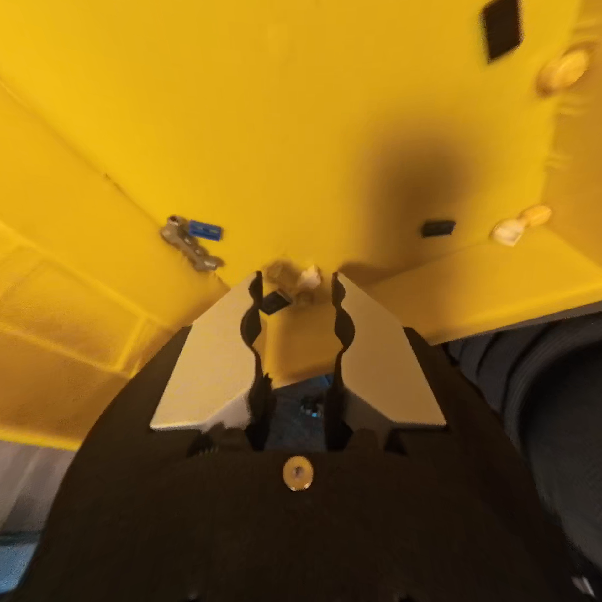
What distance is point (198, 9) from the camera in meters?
0.081

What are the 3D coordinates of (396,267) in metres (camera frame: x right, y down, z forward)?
(0.063, -0.022, 0.167)

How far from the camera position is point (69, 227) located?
9.7 centimetres

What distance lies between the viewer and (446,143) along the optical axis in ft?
0.370

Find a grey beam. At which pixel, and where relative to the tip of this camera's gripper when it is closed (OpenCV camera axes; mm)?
(189, 242), offset (-61, -17, -15)

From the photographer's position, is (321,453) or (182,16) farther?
(182,16)

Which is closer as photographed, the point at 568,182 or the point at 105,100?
the point at 105,100

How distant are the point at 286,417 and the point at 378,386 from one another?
7.598 feet

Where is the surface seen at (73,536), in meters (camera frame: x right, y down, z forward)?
(-0.040, 0.042, 0.045)

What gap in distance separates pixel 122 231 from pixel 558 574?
163 millimetres

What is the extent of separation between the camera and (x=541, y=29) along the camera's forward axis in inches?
3.44

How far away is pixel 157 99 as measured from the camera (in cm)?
9.7

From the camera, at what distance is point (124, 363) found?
0.329 feet

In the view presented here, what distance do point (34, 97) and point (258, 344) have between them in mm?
158

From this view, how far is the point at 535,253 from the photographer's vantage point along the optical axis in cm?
13.7

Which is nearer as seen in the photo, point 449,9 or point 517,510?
point 517,510

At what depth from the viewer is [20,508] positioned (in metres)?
1.725

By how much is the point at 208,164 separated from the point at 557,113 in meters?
0.151
